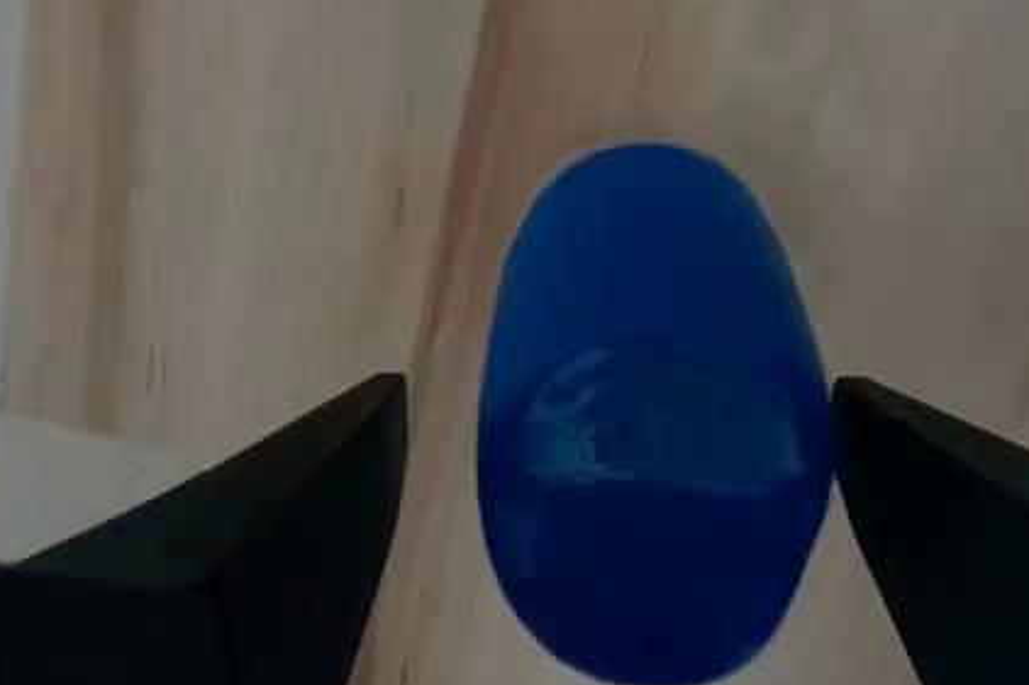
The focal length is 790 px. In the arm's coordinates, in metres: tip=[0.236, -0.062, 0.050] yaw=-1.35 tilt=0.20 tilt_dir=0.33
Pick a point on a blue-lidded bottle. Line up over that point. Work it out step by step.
Blue-lidded bottle: pixel (657, 422)
Going straight down, the gripper lands at: (634, 421)
Gap right in the picture ≈ 0.001 m
Gap up in the picture ≈ 0.008 m
Picture right, in the arm's axes = (cos(yaw), sin(yaw)) = (cos(-1.35), sin(-1.35)) = (0.219, -0.976)
Picture up, in the arm's axes = (-sin(yaw), cos(yaw)) = (0.976, 0.219)
Move = gap right × picture right + gap up × picture up = 0.001 × (0.219, -0.976) + 0.008 × (0.976, 0.219) = (0.008, 0.001) m
Target = tip + move = (0.236, -0.062) + (0.008, 0.001) = (0.244, -0.061) m
Distance to move = √(0.008² + 0.001²) = 0.008 m
Lined up before moving (within 0.02 m)? 0.008 < 0.02, so yes
